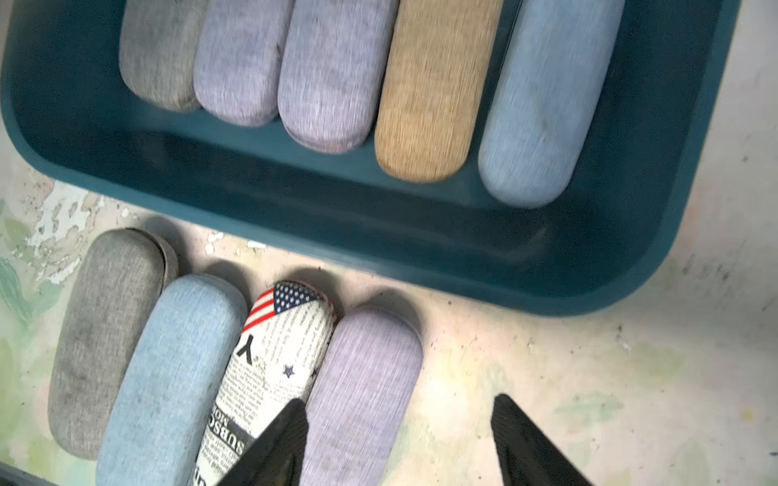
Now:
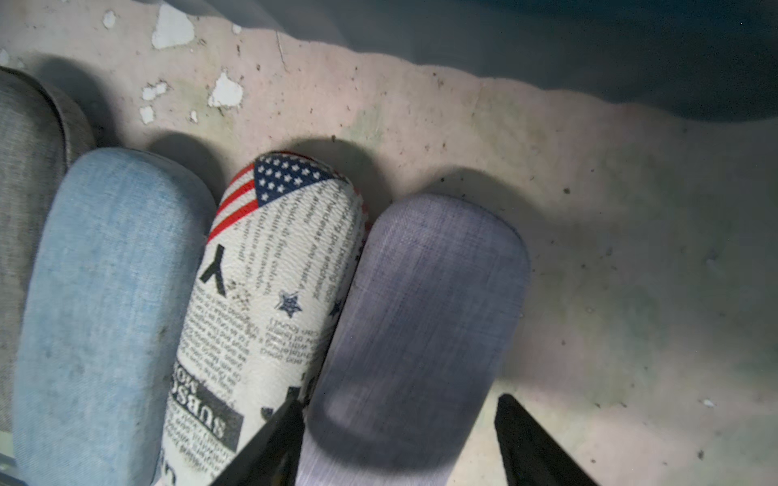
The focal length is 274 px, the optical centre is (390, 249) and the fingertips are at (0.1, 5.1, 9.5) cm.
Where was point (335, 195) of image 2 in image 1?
[317, 309]
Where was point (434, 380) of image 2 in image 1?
[366, 415]
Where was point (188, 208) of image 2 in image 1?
[233, 312]
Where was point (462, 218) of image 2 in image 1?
[382, 324]
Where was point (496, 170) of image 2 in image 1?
[410, 290]
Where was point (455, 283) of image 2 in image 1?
[377, 359]
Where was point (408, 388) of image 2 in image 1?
[352, 419]
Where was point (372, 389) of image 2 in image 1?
[332, 420]
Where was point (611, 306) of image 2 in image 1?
[480, 371]
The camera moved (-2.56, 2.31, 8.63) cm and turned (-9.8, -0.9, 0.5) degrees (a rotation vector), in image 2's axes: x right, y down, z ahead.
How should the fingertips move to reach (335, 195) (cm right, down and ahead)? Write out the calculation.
Match in image 1: (317, 309)
Lens distortion: small, but non-square pixels can throw off triangulation
Estimated depth ≈ 9.4 cm
Right of the camera ≈ -1.9 cm
Down from the camera ≈ -1.7 cm
Offset = (right, down, depth) − fingertips = (-1.9, -1.7, 9.4) − (0.1, 5.1, 9.5) = (-2.0, -6.8, -0.1) cm
Would the fingertips close on that exact spot? no
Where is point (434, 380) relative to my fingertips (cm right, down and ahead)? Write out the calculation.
Match in image 1: (366, 415)
Lens distortion: small
With the camera's turn undone = (366, 415) rotated by (9.8, 0.9, -0.5) degrees = (373, 356)
Shift in x = 373 − 434 = -61 px
Pixels from centre = 373 − 390 = -17 px
Depth = (focal length × move right − pixels from centre × move ahead) / shift = (274 × (-2.56) − (-17) × 8.63) / (-61) = (-701.44 − (-146.71)) / (-61) = -554.73 / (-61) = 9.1 cm
Right of the camera ≈ 1.5 cm
Down from the camera ≈ 4.1 cm
Offset = (right, down, depth) − fingertips = (1.5, 4.1, 9.1) − (0.1, 5.1, 9.5) = (1.4, -1.0, -0.4) cm
Would the fingertips close on that exact spot? maybe
